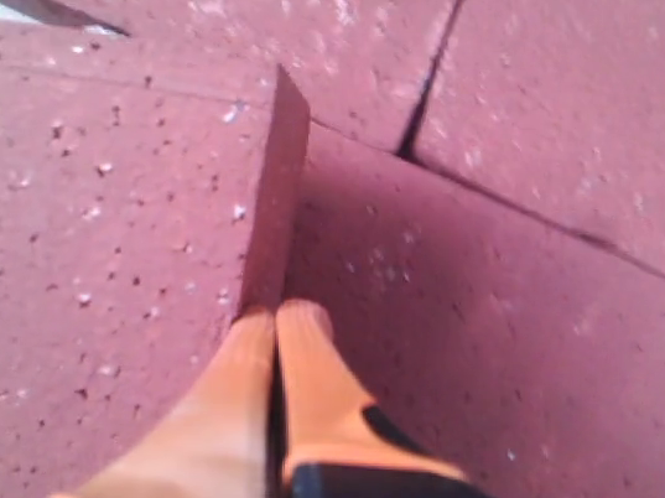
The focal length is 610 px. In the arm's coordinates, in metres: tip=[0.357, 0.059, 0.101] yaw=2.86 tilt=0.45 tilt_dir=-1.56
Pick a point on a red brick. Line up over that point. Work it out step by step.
Red brick: pixel (556, 89)
Spot straight below the gripper: (305, 305)
Gap right in the picture ~ 0.077 m
Gap up in the picture ~ 0.069 m
Picture right, in the arm's axes = (cos(yaw), sin(yaw)) = (cos(2.86), sin(2.86)) = (-0.961, 0.278)
Picture up, in the arm's axes = (-sin(yaw), cos(yaw)) = (-0.278, -0.961)
Move = gap right * picture right + gap up * picture up = 0.077 * (-0.961, 0.278) + 0.069 * (-0.278, -0.961) = (-0.093, -0.045) m
New position = tip + move = (0.357, 0.059) + (-0.093, -0.045) = (0.264, 0.014) m
Distance to move = sqrt((-0.093)**2 + (-0.045)**2) = 0.103 m
Lined up already (within 0.02 m)? 0.103 >= 0.02, so no
